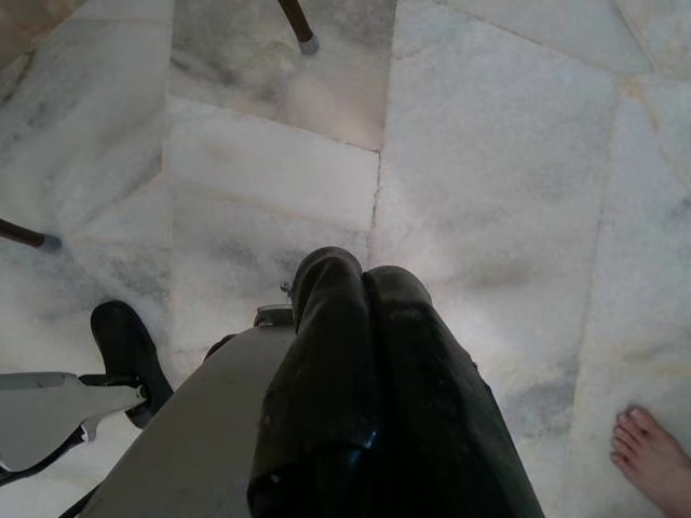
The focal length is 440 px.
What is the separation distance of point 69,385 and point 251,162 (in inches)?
13.67

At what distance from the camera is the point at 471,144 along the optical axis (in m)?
0.61

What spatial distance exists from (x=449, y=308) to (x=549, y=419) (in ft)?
0.75

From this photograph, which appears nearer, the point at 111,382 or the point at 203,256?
the point at 111,382

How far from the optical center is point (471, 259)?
0.63 metres

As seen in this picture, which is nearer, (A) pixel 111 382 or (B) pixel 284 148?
(A) pixel 111 382

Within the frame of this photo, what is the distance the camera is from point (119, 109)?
1.999 ft

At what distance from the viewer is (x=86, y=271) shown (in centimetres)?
62.9

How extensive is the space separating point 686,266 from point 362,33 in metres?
0.57

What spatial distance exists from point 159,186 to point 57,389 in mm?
300

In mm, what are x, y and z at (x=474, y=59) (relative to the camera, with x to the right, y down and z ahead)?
(178, -269, 599)

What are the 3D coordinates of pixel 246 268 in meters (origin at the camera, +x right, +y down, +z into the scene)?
(-0.141, 0.020, 0.623)

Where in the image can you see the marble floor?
[486, 162]

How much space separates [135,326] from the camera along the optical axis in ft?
2.04

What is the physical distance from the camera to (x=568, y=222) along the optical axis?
2.042 ft

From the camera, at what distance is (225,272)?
624 mm

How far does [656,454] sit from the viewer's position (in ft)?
2.07
